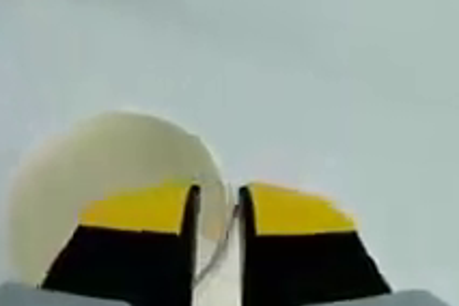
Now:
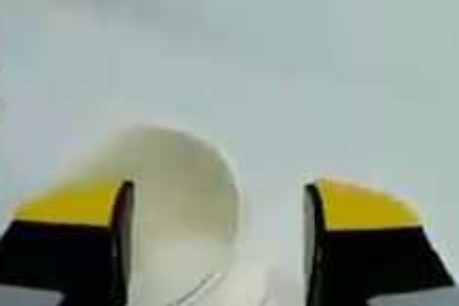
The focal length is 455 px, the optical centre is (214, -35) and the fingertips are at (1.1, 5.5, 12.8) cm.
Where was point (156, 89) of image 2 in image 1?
[131, 72]
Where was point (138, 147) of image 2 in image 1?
[117, 134]
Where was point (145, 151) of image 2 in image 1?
[124, 138]
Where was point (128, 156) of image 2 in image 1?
[114, 145]
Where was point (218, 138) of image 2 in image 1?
[198, 128]
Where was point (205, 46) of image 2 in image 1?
[182, 30]
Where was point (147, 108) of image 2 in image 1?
[124, 93]
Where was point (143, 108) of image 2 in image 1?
[120, 93]
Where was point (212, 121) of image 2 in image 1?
[189, 109]
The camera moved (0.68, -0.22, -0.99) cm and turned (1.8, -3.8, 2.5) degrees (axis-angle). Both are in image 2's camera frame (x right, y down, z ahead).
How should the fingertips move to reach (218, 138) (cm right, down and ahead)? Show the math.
Same point in image 1: (198, 128)
Lens distortion: too large to triangulate
Depth by eye ~ 28.2 cm
Right of the camera ~ 0.3 cm
Down from the camera ~ 11.3 cm
From the fingertips = (right, down, depth) - fingertips = (0.3, 11.3, 28.2) - (1.1, 5.5, 12.8) = (-0.8, 5.8, 15.4) cm
Between the fingers? no
